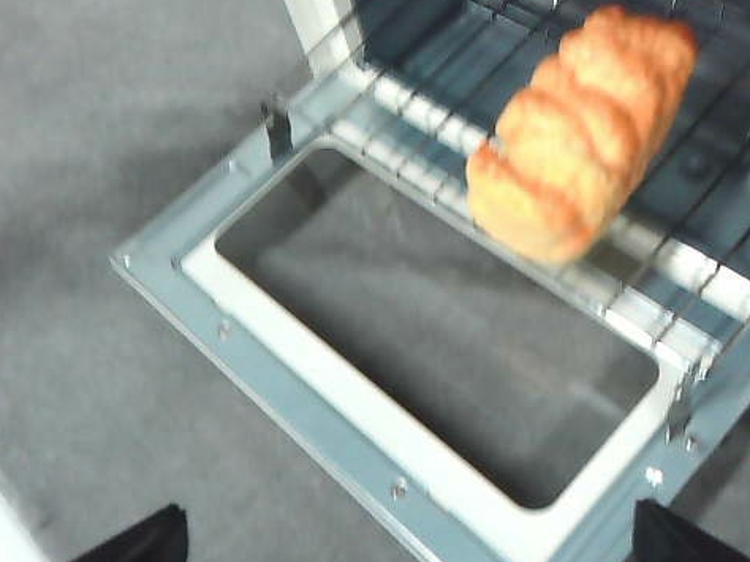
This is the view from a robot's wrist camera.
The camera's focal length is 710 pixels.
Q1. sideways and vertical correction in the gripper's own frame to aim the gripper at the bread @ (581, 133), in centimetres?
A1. right by 6.2 centimetres / up by 5.3 centimetres

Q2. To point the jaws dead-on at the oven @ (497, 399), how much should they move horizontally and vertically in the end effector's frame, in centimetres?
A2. right by 4.3 centimetres / down by 7.7 centimetres

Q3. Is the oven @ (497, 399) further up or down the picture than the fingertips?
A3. up

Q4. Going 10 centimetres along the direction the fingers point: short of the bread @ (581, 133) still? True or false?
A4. true

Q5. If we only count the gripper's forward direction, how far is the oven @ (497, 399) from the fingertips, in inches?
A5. approximately 8.6 inches

